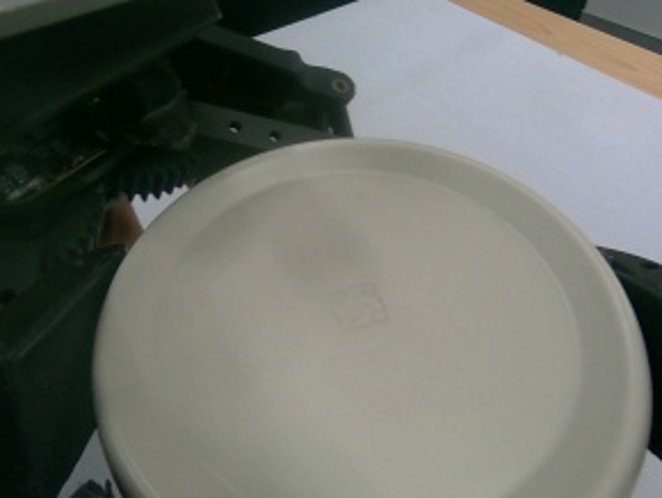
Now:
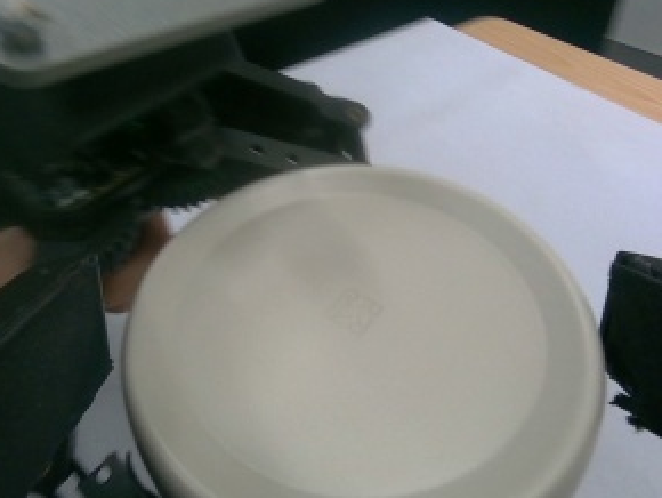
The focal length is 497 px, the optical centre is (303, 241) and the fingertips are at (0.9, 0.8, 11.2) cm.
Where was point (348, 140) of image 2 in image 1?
[332, 114]
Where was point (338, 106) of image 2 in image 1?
[322, 76]
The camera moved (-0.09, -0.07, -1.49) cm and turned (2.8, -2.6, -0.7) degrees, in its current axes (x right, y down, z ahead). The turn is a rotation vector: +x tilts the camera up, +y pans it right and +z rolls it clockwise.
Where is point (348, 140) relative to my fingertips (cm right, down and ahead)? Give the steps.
Match in image 1: (332, 114)
Lens distortion: small
Without the rotation = (332, 114) rotated by (-2.8, 2.6, 0.7) degrees = (356, 140)
Disparity in x = 356 - 348 = 8 px, too small to triangulate
Depth by eye: about 14.4 cm
Right of the camera = (x - centre x) * depth / focal length = (348 - 303) * 14.4 / 497 = 1.3 cm
Down from the camera = (y - centre y) * depth / focal length = (140 - 241) * 14.4 / 497 = -2.9 cm
From the fingertips = (right, down, depth) - fingertips = (1.3, -2.9, 14.4) - (0.9, 0.8, 11.2) = (0.4, -3.7, 3.2) cm
Would the fingertips close on that exact spot? no
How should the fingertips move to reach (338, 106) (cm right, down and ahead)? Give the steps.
Match in image 1: (322, 76)
Lens distortion: small
Without the rotation = (322, 76) rotated by (-2.8, 2.6, 0.7) degrees = (346, 103)
Disparity in x = 346 - 338 = 8 px, too small to triangulate
Depth by eye: about 14.5 cm
Right of the camera = (x - centre x) * depth / focal length = (338 - 303) * 14.5 / 497 = 1.0 cm
Down from the camera = (y - centre y) * depth / focal length = (106 - 241) * 14.5 / 497 = -3.9 cm
From the fingertips = (right, down, depth) - fingertips = (1.0, -3.9, 14.5) - (0.9, 0.8, 11.2) = (0.1, -4.7, 3.3) cm
Would the fingertips close on that exact spot? no
